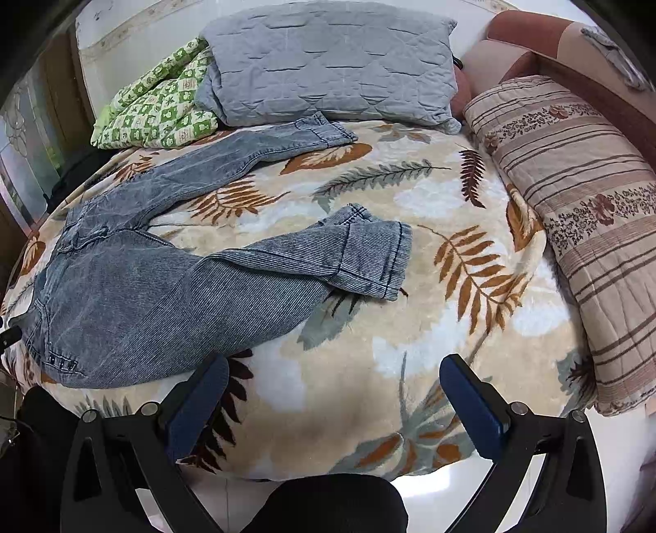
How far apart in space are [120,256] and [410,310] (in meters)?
0.33

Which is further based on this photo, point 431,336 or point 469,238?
point 469,238

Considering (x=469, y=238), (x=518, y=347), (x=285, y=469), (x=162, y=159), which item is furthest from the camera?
(x=162, y=159)

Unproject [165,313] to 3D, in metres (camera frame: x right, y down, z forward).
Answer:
(-0.132, 0.025, 0.167)

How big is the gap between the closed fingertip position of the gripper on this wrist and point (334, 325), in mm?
82

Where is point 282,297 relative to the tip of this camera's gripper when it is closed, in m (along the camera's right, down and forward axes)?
(-0.039, -0.024, 0.064)

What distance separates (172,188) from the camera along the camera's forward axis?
12.99 inches

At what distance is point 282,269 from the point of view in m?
0.18

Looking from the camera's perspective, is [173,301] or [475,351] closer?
[173,301]

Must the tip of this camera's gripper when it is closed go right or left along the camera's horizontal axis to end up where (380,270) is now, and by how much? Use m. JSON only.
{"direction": "right", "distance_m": 0.039}

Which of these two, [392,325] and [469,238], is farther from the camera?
[469,238]

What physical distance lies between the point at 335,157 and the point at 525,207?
0.32 meters

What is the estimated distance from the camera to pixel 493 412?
6.3cm

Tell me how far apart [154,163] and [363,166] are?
18.16 inches

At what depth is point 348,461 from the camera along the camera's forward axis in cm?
16.1

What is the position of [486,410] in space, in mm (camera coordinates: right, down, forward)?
(52, 44, 65)

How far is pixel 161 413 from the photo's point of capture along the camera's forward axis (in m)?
0.06

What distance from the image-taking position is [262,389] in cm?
18.1

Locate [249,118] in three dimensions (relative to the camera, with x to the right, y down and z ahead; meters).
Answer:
(-0.188, -0.370, 0.467)

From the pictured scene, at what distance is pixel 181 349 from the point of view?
0.17m

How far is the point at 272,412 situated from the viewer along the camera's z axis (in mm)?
172

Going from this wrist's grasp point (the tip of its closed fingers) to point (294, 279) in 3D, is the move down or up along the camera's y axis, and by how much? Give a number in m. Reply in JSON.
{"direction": "up", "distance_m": 0.038}

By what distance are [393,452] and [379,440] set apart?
0.058 ft

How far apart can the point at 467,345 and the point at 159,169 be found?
57.9 centimetres

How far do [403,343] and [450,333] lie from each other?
48 millimetres

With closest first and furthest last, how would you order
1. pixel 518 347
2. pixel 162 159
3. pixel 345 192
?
pixel 518 347, pixel 345 192, pixel 162 159

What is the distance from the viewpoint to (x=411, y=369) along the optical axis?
0.19m
